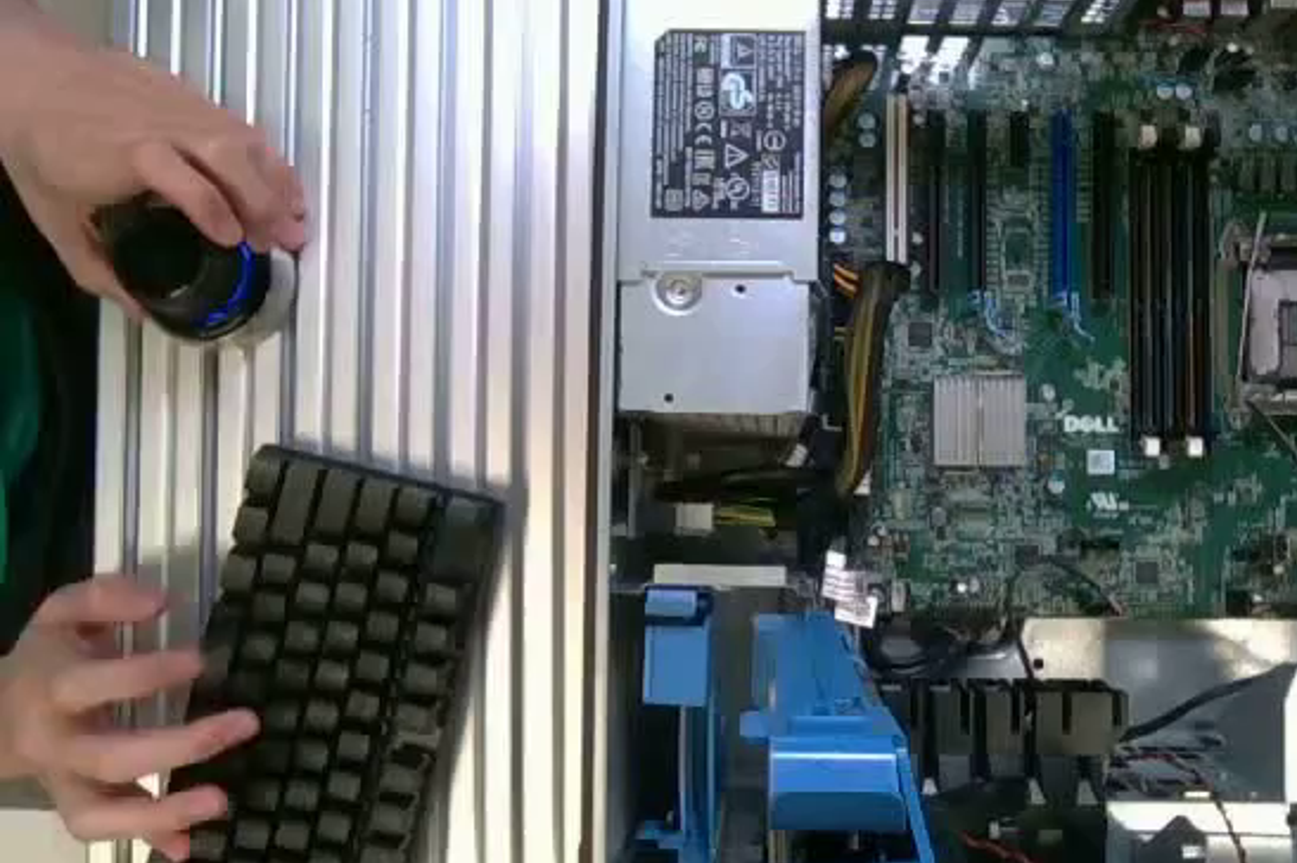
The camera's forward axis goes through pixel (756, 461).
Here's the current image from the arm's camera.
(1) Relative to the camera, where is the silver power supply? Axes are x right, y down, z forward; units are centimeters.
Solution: (-1.5, -7.3, 30.6)
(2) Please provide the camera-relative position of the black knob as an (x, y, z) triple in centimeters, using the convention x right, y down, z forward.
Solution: (-25.7, -8.6, 43.1)
